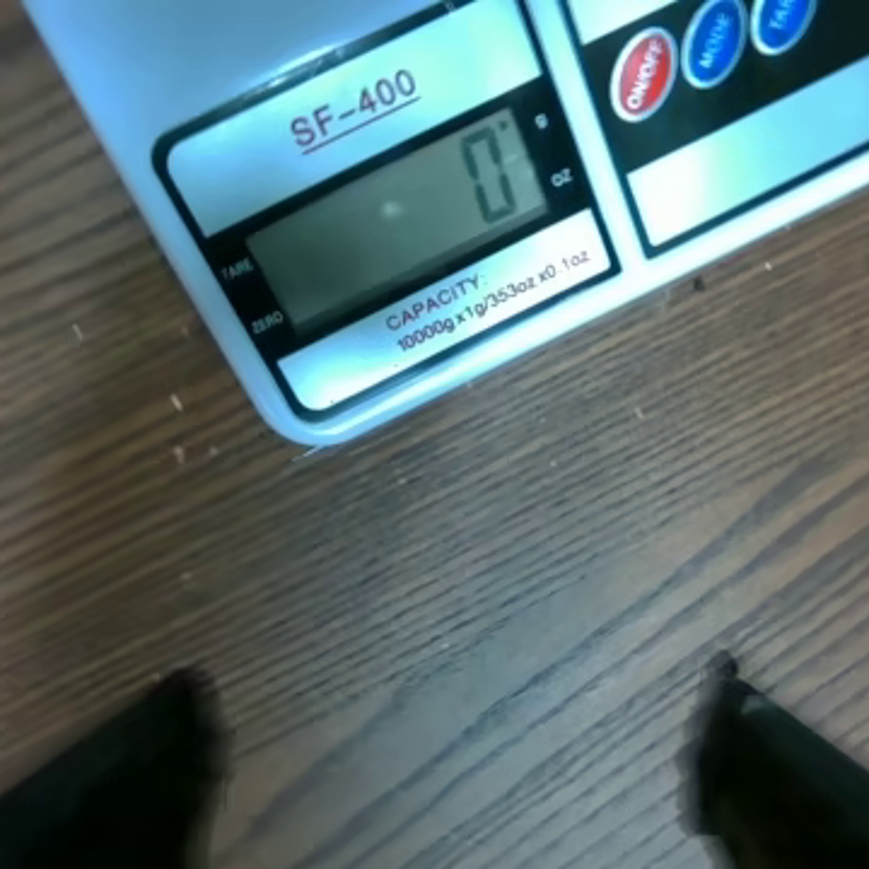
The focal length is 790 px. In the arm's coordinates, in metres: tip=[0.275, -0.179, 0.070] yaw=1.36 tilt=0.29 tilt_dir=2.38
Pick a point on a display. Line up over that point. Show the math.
Display: at (455, 194)
Where the gripper would land: (412, 514)
Error right in the image: about 0.006 m
Error up in the image: about 0.066 m
Image right, in the arm's axes = (cos(yaw), sin(yaw)) = (cos(1.36), sin(1.36)) = (0.209, 0.978)
Image up, in the arm's axes = (-sin(yaw), cos(yaw)) = (-0.978, 0.209)
Move = error right * image right + error up * image up = 0.006 * (0.209, 0.978) + 0.066 * (-0.978, 0.209) = (-0.063, 0.020) m
Goal = tip + move = (0.275, -0.179) + (-0.063, 0.020) = (0.212, -0.159) m
Distance to move = sqrt((-0.063)^2 + 0.020^2) = 0.066 m
Already lined up (within 0.02 m)? 0.066 >= 0.02, so no
